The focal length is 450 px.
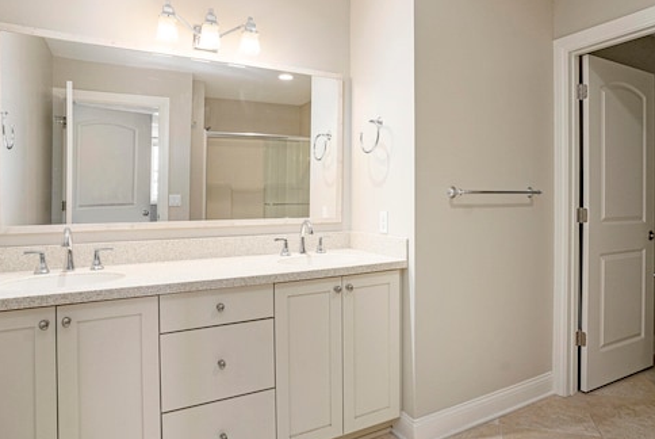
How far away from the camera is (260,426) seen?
1931 mm

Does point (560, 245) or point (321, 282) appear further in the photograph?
point (560, 245)

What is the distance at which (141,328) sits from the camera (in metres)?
1.72

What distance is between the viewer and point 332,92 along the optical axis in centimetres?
267

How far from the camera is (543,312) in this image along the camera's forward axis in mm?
2672

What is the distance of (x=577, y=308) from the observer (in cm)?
268

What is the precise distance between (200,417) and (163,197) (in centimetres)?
107

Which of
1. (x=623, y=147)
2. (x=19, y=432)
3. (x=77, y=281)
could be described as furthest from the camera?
(x=623, y=147)

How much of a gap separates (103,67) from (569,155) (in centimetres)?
259

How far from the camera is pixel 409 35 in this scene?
2165 mm

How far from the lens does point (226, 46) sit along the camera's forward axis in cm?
241

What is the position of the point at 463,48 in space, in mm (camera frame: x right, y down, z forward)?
(727, -914, 2285)

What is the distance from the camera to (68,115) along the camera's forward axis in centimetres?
212

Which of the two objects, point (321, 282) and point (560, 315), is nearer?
point (321, 282)

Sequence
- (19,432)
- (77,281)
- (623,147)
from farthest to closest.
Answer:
(623,147)
(77,281)
(19,432)

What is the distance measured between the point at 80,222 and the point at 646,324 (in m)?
3.51

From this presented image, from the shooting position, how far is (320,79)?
2636mm

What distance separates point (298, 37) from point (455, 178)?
1.23 metres

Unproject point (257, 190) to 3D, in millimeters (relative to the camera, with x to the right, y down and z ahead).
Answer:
(-384, -167, 2538)

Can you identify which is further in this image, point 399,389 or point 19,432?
point 399,389

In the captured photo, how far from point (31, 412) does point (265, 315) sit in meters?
0.82

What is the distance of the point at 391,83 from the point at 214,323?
146 cm

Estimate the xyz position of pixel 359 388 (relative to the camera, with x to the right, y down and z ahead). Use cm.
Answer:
(16, 80, 216)
